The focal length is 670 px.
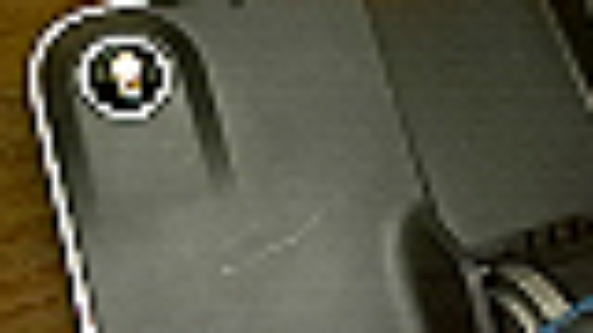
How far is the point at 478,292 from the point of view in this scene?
15.93 inches

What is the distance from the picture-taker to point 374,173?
1.509 feet

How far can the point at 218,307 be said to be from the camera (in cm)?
43.6

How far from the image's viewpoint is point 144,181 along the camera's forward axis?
44.3 centimetres

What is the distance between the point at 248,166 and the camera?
0.453 m

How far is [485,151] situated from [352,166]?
0.119 meters

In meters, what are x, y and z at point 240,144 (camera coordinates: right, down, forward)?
(-0.035, -0.015, 0.455)

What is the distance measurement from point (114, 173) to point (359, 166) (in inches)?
6.03

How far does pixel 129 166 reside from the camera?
443mm

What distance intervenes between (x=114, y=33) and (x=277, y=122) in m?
0.115

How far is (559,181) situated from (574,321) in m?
0.186

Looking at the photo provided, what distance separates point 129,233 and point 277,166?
98 millimetres

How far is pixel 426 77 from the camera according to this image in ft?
1.714

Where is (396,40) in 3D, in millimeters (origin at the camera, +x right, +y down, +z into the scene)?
(80, -101, 532)

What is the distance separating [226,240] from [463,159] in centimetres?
18.8

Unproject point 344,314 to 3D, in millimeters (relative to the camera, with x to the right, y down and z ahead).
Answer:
(32, 95, 437)

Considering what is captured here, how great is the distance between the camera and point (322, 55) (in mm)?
476

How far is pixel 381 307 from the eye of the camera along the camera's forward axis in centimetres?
43.9
